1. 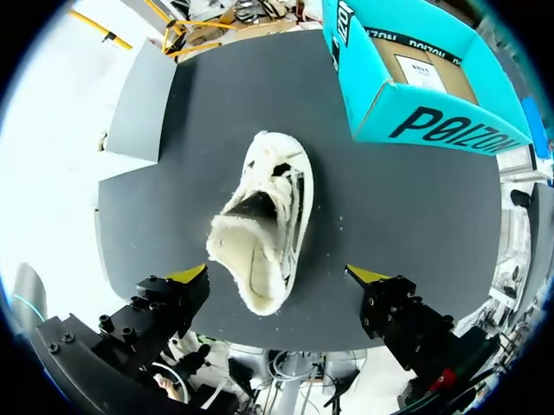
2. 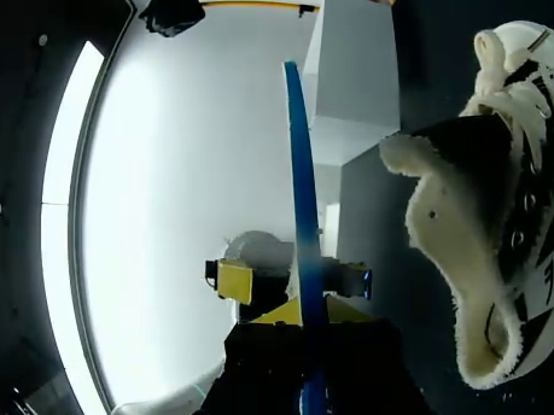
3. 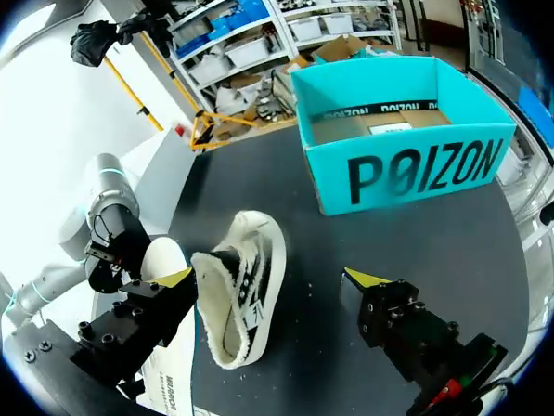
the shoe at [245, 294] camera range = 9 inches
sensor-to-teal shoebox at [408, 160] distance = 8 inches
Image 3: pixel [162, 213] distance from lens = 18 inches
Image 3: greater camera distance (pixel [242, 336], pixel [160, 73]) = Pixel [160, 73]
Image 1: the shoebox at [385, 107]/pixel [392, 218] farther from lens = Pixel [392, 218]
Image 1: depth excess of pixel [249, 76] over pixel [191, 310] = 8 inches
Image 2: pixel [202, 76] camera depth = 61 inches
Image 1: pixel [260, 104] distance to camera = 11 inches
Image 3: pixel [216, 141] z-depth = 81 inches
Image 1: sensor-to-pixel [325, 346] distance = 10 inches
